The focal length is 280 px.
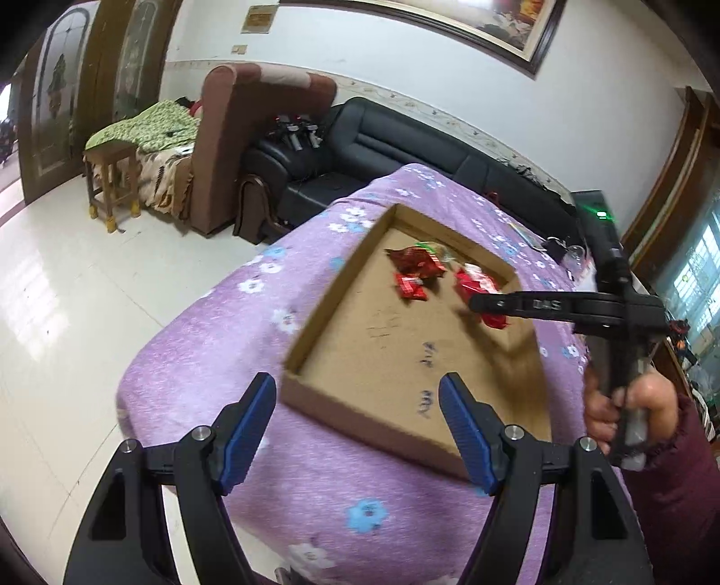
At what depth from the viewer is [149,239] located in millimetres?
1171

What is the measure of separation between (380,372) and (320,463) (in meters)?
0.085

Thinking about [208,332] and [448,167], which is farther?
[448,167]

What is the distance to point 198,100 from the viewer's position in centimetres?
167.1

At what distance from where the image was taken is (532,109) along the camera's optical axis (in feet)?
3.862

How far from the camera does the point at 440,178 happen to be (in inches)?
28.89

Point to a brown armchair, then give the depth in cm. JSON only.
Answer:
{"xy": [234, 135], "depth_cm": 99.5}

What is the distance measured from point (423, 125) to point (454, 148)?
24.1 cm

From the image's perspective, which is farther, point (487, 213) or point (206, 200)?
point (206, 200)

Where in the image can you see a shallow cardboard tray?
(315,324)

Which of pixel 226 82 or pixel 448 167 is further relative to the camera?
pixel 448 167

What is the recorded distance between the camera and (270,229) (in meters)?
1.346

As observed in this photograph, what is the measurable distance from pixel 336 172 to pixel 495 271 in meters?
1.356

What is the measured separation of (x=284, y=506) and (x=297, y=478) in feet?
0.060

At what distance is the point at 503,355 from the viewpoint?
0.880 ft

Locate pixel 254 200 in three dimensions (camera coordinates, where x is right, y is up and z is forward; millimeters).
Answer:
(-522, 515, 1266)

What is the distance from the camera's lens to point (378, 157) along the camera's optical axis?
4.643ft

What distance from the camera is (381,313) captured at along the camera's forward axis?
0.245 metres

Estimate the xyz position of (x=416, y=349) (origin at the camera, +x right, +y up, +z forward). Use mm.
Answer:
(50, -39, 229)

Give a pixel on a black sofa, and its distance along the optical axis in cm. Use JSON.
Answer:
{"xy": [360, 149], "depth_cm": 142.4}

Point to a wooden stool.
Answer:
(113, 180)

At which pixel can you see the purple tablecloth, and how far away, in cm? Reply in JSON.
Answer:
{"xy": [315, 495], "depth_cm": 12.0}
